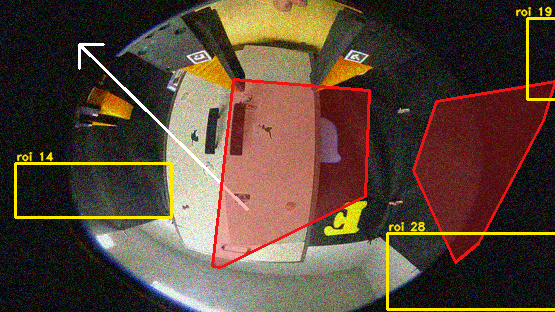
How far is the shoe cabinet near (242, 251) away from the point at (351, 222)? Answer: approx. 80.6 cm
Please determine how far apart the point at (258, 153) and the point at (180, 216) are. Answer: approx. 39.6 cm
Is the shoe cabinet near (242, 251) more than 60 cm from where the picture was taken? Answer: no
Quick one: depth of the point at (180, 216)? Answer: approx. 36.4 cm
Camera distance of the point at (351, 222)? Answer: approx. 80.7 cm
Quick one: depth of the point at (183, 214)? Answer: approx. 36.6 cm
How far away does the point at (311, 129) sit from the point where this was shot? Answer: approx. 38.7 cm
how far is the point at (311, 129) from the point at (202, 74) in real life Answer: approx. 34.0 cm
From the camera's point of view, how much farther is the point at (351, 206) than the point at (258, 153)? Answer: approx. 44.0 cm
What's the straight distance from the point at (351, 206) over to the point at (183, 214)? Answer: approx. 96.8 cm
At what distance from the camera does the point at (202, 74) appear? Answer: approx. 8.9 cm
